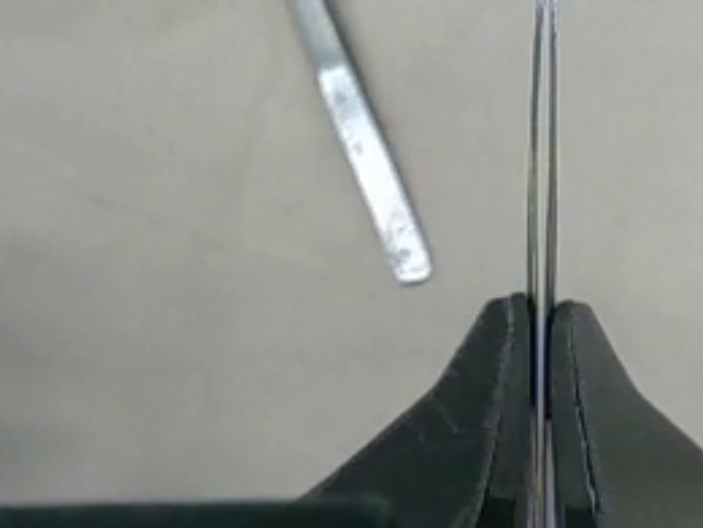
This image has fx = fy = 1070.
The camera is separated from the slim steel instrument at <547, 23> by 26.2 centimetres.
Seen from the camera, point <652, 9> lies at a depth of 25.6 centimetres.
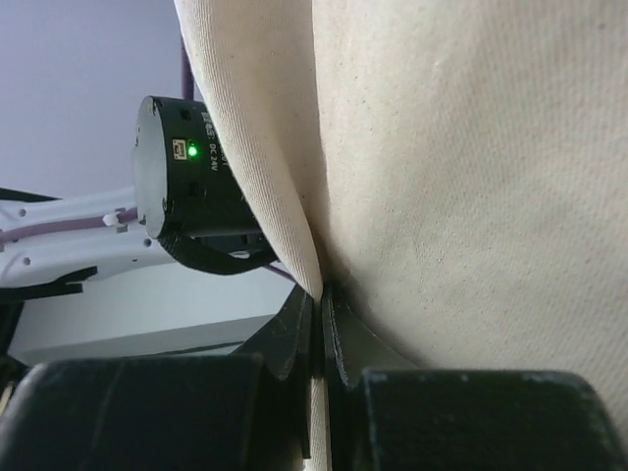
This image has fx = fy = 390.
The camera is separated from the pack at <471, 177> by 9.1 centimetres.
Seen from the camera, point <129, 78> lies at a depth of 61.9 centimetres.
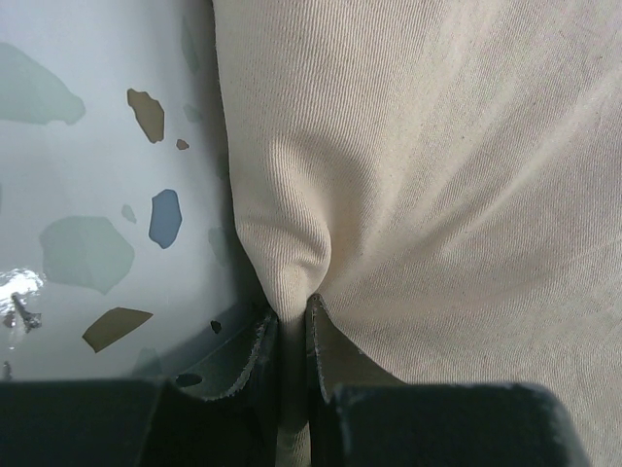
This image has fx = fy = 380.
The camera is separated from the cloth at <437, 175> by 14.8 centimetres.
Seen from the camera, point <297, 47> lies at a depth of 10.2 centimetres.
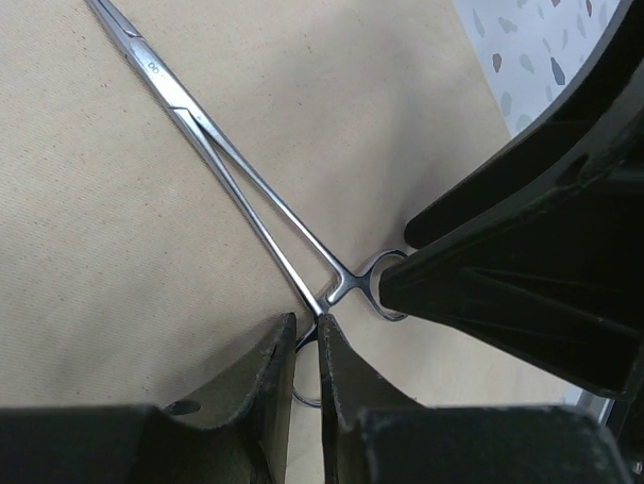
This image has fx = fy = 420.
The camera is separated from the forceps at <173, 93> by 12.8 centimetres.
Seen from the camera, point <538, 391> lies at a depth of 24.7 centimetres.
